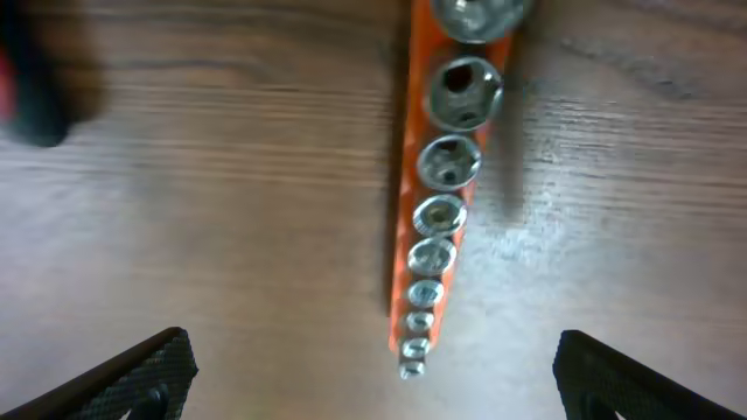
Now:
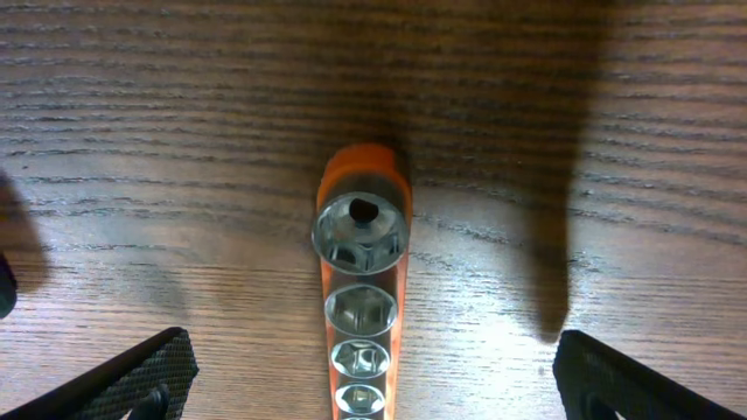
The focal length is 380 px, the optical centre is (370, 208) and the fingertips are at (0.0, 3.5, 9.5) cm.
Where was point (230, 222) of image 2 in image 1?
[306, 29]
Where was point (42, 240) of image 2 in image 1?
[101, 56]
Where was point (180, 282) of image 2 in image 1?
[245, 109]
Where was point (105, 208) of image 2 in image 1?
[171, 12]
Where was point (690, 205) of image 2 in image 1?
out of view
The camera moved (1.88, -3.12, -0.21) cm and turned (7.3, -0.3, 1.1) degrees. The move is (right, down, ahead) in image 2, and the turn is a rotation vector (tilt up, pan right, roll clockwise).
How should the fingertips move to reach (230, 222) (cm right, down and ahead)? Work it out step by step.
Same point in image 1: (306, 29)
Lens distortion: small
Without the rotation = (306, 29) rotated by (-7.3, 0.3, -1.1) degrees = (308, 86)
Parallax in y = 86 - 222 = -136 px
Pixels from centre = 86 - 208 = -122 px
Depth = (focal length * move down - pixels from centre * move ahead) / parallax = (380 * (-3.12) - (-122) * (-0.21)) / (-136) = (-1185.6 - 25.62) / (-136) = -1211.22 / (-136) = 8.9 cm
Right of the camera = (x - centre x) * depth / focal length = (230 - 370) * 8.9 / 380 = -3.3 cm
Down from the camera = (y - centre y) * depth / focal length = (222 - 208) * 8.9 / 380 = 0.3 cm
Offset = (right, down, depth) - fingertips = (-3.3, 0.3, 8.9) - (0.0, 3.5, 9.5) = (-3.3, -3.2, -0.6) cm
Between the fingers? no
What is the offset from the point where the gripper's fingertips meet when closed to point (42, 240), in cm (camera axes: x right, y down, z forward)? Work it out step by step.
Same point in image 1: (101, 56)
Lens distortion: small
Without the rotation = (101, 56) rotated by (-7.3, 0.3, -1.1) degrees = (112, 115)
Parallax in y = 115 - 240 = -125 px
Pixels from centre = 115 - 208 = -93 px
Depth = (focal length * move down - pixels from centre * move ahead) / parallax = (380 * (-3.12) - (-93) * (-0.21)) / (-125) = (-1185.6 - 19.53) / (-125) = -1205.13 / (-125) = 9.6 cm
Right of the camera = (x - centre x) * depth / focal length = (42 - 370) * 9.6 / 380 = -8.3 cm
Down from the camera = (y - centre y) * depth / focal length = (240 - 208) * 9.6 / 380 = 0.8 cm
Offset = (right, down, depth) - fingertips = (-8.3, 0.8, 9.6) - (0.0, 3.5, 9.5) = (-8.3, -2.7, 0.1) cm
Between the fingers? no
